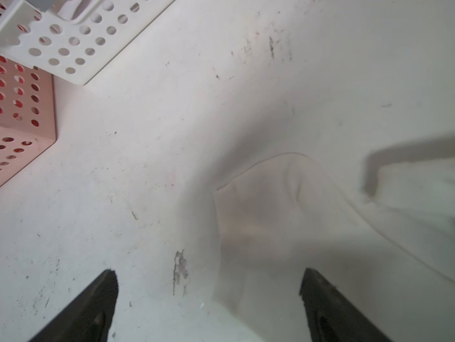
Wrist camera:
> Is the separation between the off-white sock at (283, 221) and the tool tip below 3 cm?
No.
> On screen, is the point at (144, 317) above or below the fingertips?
Below.
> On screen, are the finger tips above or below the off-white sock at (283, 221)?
Below.
